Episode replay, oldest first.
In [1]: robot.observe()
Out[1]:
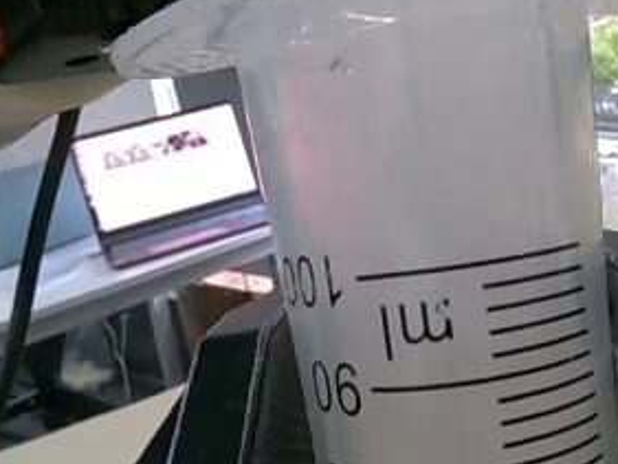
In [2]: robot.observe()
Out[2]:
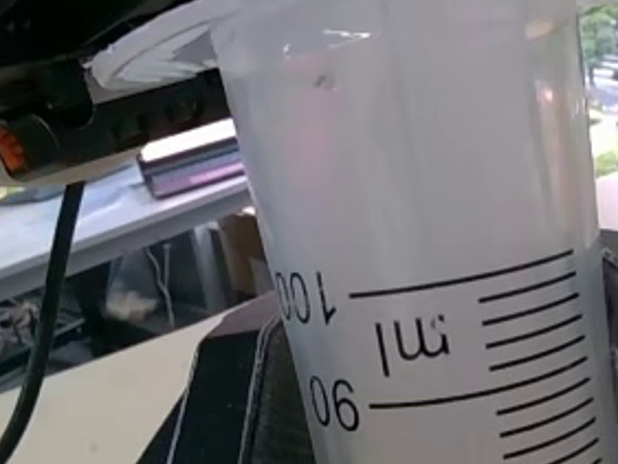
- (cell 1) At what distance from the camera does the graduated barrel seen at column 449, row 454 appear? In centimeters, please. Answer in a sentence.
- The camera is separated from the graduated barrel seen at column 449, row 454 by 7.6 cm.
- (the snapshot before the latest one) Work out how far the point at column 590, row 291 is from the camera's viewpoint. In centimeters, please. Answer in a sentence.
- In camera coordinates, the point at column 590, row 291 has a depth of 8.0 cm.
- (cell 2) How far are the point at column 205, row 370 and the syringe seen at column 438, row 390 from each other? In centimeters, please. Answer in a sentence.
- The distance from the point at column 205, row 370 to the syringe seen at column 438, row 390 is 2.2 cm.
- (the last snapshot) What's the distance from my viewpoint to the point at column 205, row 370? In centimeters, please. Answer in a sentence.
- In camera coordinates, the point at column 205, row 370 has a depth of 8.3 cm.
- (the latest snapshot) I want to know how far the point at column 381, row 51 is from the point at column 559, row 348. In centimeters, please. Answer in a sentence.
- The distance of the point at column 381, row 51 from the point at column 559, row 348 is about 3.1 cm.
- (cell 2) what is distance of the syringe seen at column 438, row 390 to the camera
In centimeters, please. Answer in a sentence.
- From the lens, the syringe seen at column 438, row 390 is about 7.5 cm away.
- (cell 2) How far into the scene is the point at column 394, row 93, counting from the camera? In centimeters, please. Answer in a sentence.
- The camera is separated from the point at column 394, row 93 by 7.3 cm.
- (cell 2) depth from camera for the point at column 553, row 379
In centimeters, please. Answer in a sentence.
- Judging by eye, the point at column 553, row 379 is 7.6 cm from the camera.
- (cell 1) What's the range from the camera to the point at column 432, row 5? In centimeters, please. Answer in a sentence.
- In camera coordinates, the point at column 432, row 5 has a depth of 7.4 cm.
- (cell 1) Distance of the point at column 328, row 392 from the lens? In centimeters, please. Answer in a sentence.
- Looking through the camera, the point at column 328, row 392 is about 8.2 cm away.
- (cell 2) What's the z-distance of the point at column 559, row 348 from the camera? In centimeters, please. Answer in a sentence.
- Judging by eye, the point at column 559, row 348 is 7.7 cm from the camera.
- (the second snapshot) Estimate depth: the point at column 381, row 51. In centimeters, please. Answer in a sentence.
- The point at column 381, row 51 appears at a camera distance of 7.3 cm.
